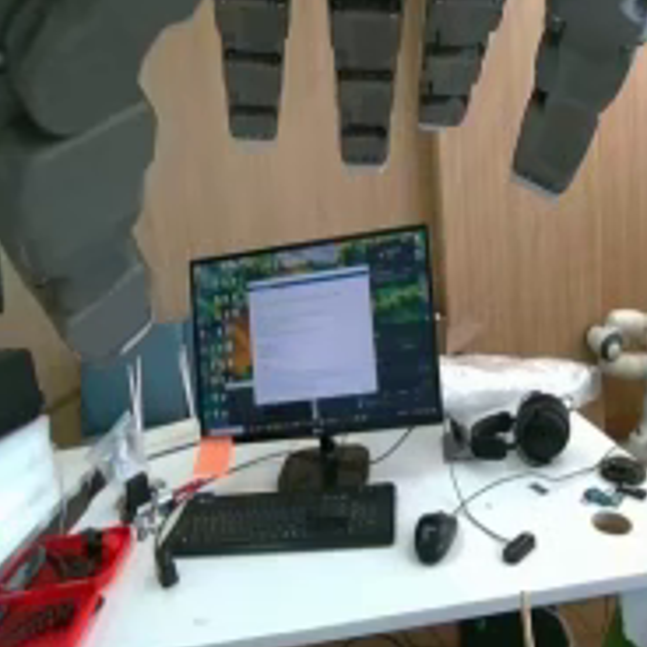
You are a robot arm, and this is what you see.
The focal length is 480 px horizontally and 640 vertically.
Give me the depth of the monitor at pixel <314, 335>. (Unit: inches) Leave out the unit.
43
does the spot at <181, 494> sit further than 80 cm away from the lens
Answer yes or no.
yes
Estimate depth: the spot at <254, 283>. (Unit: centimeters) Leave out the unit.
111
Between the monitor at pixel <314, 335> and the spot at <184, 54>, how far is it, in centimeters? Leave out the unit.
213
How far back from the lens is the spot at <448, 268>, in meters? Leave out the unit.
2.57
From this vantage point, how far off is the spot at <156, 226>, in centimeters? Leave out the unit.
279
